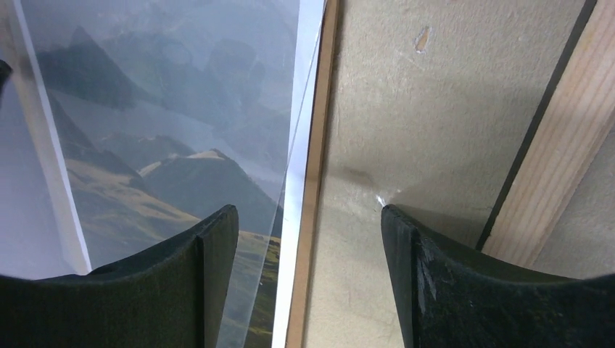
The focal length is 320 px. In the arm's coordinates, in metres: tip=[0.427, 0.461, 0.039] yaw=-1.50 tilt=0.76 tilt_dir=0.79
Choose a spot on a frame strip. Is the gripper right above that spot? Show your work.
Frame strip: pixel (570, 138)
Going straight down, the gripper lands at: (329, 197)
Gap right in the picture ≈ 0.092 m
Gap up in the picture ≈ 0.043 m
Picture right, in the arm's axes = (cos(yaw), sin(yaw)) = (cos(-1.50), sin(-1.50)) = (0.071, -0.997)
Picture up, in the arm's axes = (-sin(yaw), cos(yaw)) = (0.997, 0.071)
Move = gap right × picture right + gap up × picture up = 0.092 × (0.071, -0.997) + 0.043 × (0.997, 0.071) = (0.049, -0.089) m
Target = tip + move = (0.427, 0.461) + (0.049, -0.089) = (0.476, 0.372) m
Distance to move = √(0.049² + (-0.089)²) = 0.102 m
Lined up (within 0.02 m)? 0.102 ≥ 0.02, so no
